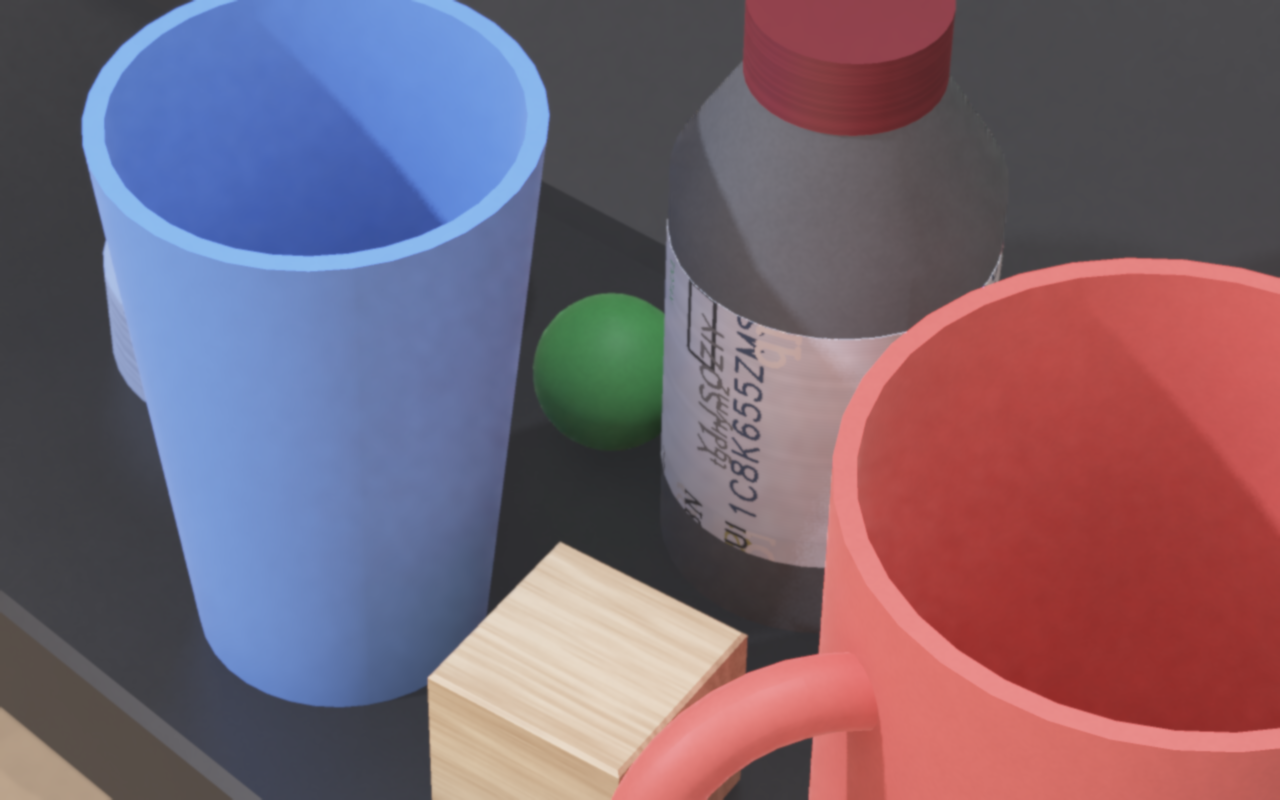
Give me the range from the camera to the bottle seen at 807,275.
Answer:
21.1 in
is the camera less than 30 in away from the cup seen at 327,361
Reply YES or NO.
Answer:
YES
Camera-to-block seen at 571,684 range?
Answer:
21.0 in
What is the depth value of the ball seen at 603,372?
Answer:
23.5 in
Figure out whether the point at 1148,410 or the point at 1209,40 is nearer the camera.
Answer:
The point at 1148,410
